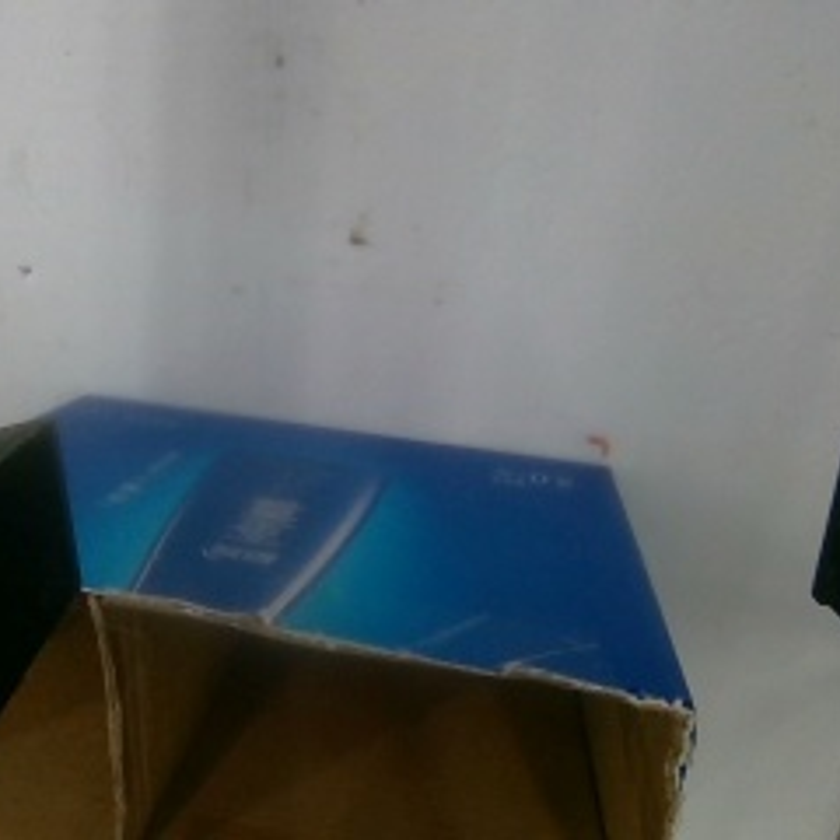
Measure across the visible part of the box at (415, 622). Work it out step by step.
True size ≈ 15.5 cm
Edge pixels: (96, 617), (663, 626)
Size in pixels = √((663 − 96)² + (626 − 617)²) = 567 px
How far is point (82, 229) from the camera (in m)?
0.34
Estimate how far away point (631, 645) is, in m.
0.20
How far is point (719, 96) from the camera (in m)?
0.28
